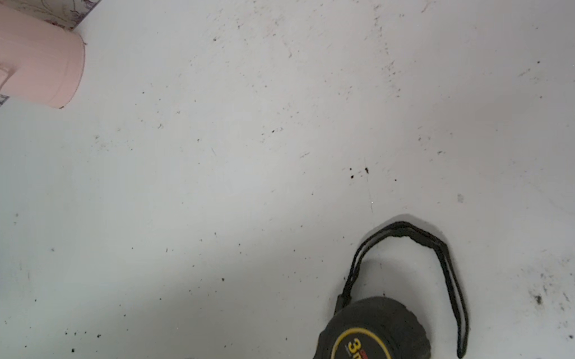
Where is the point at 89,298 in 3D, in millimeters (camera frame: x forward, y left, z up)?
(432, 196, -113)

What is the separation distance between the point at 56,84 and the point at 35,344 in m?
0.28

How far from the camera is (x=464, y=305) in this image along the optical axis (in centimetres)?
20.0

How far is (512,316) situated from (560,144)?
9.0 centimetres

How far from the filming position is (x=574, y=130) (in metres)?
0.18

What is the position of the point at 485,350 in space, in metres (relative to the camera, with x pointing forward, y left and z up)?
(0.193, -0.109, -0.087)

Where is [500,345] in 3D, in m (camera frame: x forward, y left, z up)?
(0.188, -0.115, -0.083)

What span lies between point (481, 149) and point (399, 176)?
0.05 meters

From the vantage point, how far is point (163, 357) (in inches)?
13.86

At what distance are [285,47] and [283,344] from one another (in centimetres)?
21.0

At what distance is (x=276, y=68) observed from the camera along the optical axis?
1.015 feet

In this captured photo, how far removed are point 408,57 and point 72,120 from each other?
1.375ft

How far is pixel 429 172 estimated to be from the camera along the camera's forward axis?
0.22 metres

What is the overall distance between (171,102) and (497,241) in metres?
0.31

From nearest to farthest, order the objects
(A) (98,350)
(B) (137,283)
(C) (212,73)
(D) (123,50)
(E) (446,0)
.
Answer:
(E) (446,0) < (C) (212,73) < (B) (137,283) < (A) (98,350) < (D) (123,50)

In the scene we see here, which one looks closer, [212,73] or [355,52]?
[355,52]

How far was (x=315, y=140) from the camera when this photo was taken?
278 mm

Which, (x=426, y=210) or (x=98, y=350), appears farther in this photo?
(x=98, y=350)

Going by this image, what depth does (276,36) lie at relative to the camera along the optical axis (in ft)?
1.03

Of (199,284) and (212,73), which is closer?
(199,284)

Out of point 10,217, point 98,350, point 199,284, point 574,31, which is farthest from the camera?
point 10,217

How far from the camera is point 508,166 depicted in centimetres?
19.4

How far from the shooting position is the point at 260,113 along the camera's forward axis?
315 millimetres
